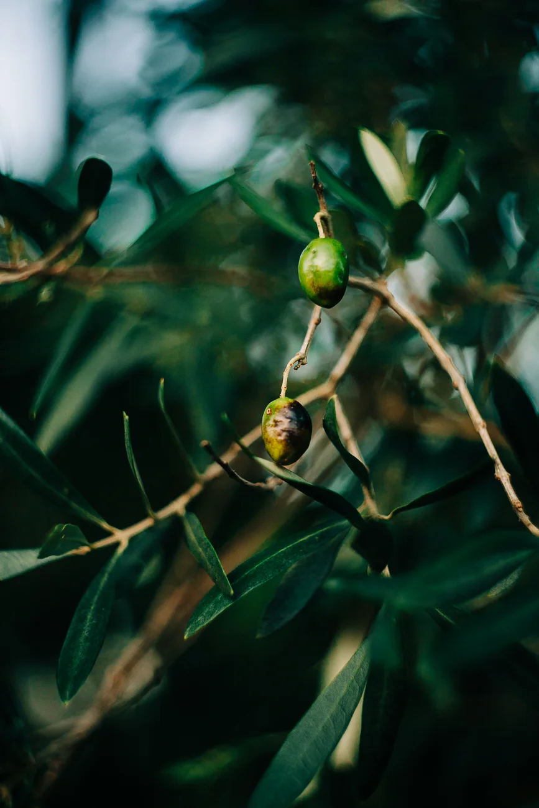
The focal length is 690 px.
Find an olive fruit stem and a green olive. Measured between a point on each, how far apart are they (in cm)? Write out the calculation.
Olive fruit stem: at (303, 349), depth: about 17.9 cm
Green olive: at (324, 271), depth: about 17.7 cm
Gap in the image plane: about 2.0 cm
Depth gap = 17.9 - 17.7 = 0.2 cm
Straight-line distance = sqrt(gap in the image plane^2 + depth gap^2) = sqrt(2.0^2 + 0.2^2) = 2.0 cm
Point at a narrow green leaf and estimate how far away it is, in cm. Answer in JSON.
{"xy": [322, 498], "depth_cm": 18.6}
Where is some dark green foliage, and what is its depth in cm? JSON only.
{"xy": [263, 572], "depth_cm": 19.7}
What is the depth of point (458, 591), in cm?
15.7
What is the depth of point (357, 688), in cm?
19.3
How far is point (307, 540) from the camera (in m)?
0.21
